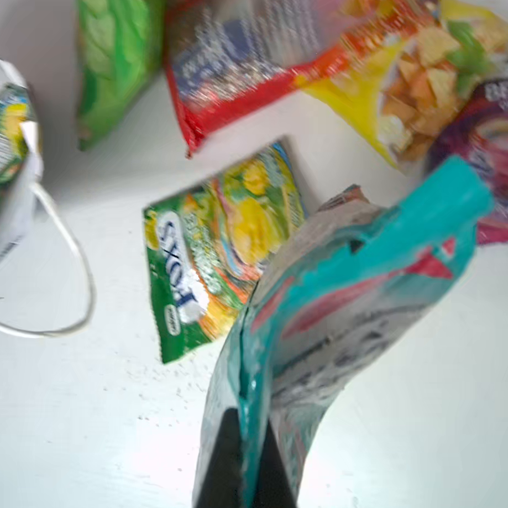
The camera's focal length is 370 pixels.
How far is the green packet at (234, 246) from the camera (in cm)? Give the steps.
Real span ≈ 14.4 cm
Endpoints: (151, 289), (303, 211)
Span in pixels = √((303 − 151)² + (289 − 211)²) = 171 px
Depth = focal length × real span ÷ span in pixels = 370 × 14.4 ÷ 171 = 31.2 cm
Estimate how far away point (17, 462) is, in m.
0.356
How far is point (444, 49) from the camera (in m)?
0.272
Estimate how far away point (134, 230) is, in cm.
36.6
